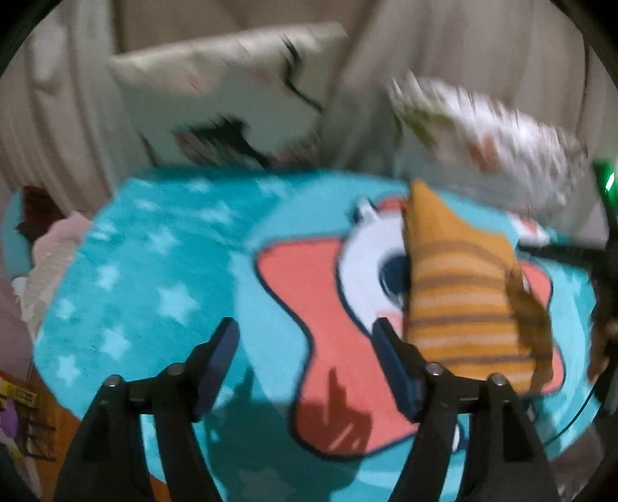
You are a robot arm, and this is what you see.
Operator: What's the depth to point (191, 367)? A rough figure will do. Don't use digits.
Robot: Seven centimetres
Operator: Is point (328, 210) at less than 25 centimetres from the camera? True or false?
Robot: False
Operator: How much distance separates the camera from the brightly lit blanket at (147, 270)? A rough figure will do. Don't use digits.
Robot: Twenty-nine centimetres
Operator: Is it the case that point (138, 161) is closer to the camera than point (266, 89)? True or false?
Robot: False
